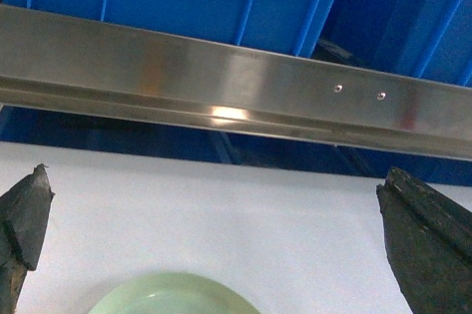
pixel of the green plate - x=150, y=304
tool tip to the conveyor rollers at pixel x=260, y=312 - Not in frame.
